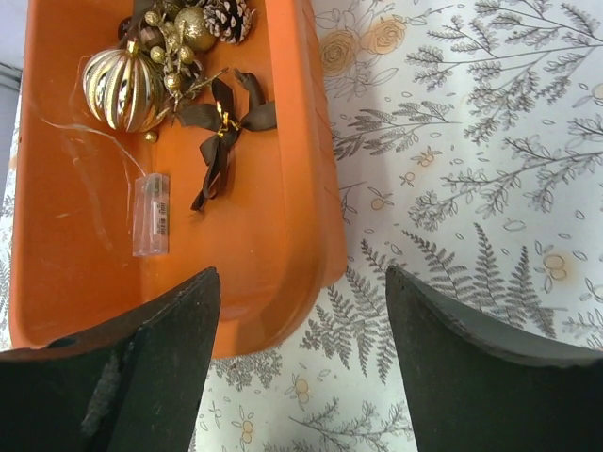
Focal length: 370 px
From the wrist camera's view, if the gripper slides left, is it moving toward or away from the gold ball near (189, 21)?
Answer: Toward.
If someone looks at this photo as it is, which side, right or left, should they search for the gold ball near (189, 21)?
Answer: Left.
